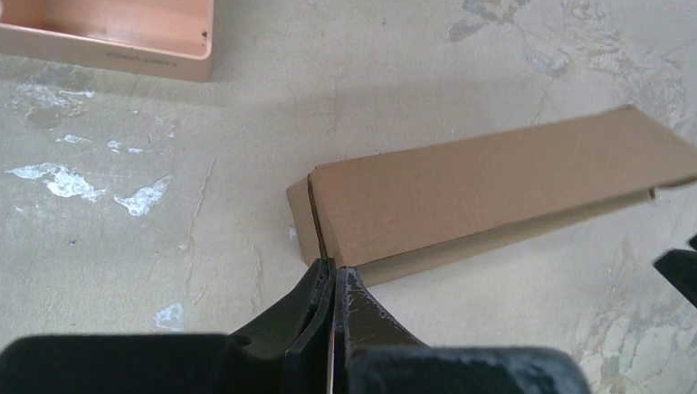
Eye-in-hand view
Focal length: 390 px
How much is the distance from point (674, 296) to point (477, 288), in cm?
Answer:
~24.1 cm
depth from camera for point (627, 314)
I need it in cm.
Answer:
~35.3 cm
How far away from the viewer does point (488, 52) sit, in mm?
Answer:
~297 mm
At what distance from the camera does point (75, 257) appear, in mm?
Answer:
~208 mm
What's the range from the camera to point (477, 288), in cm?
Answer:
~29.5 cm
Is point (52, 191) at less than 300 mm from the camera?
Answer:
yes
